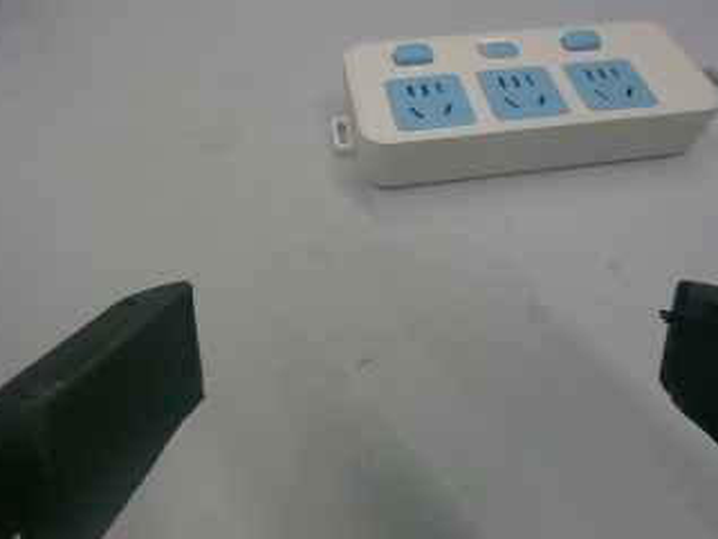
Seen from the camera, the spot at pixel (557, 167) lies at a depth of 221 mm.
Seen from the camera, the spot at pixel (252, 457) lies at a depth of 159 mm.
The z-distance from the camera to the spot at pixel (142, 501) is 153 mm.
